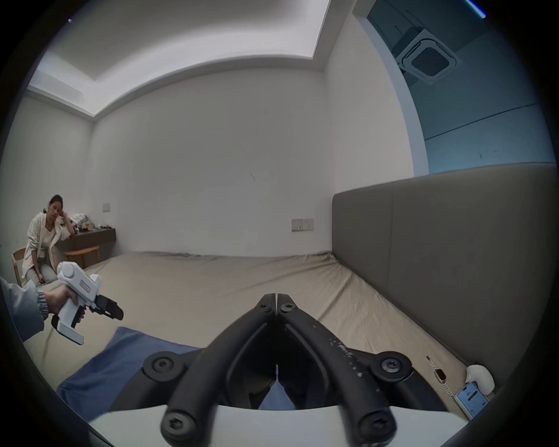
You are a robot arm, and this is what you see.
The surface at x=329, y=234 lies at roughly 1.35 meters from the camera.
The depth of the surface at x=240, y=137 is 1.25 meters.
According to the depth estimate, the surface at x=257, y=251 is 1.34 meters from the camera.
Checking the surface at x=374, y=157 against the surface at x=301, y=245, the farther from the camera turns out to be the surface at x=301, y=245.
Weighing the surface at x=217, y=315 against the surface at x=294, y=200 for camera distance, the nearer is the surface at x=217, y=315.
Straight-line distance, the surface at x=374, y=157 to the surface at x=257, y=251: 1.08 meters.
